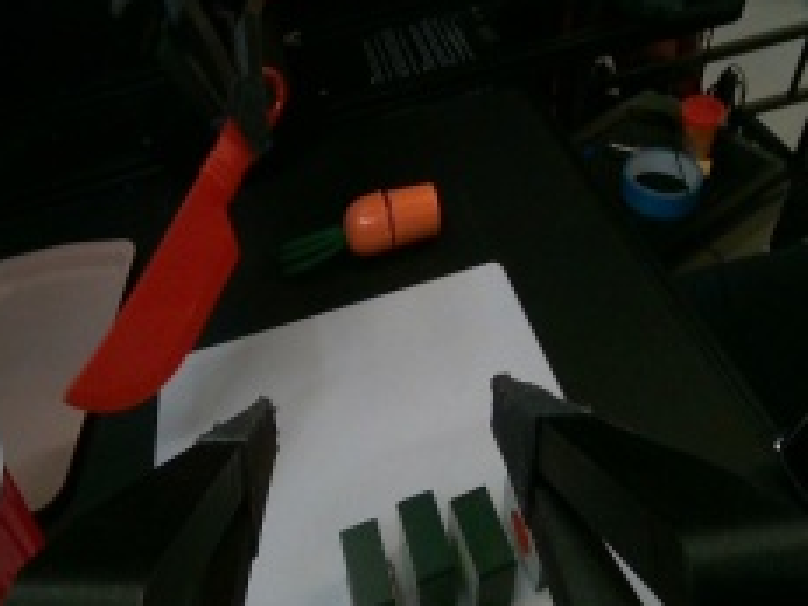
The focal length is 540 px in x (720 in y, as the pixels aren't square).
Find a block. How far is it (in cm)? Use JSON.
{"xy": [431, 551], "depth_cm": 25.5}
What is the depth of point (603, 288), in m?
0.383
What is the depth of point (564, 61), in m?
0.598
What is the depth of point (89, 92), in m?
0.634
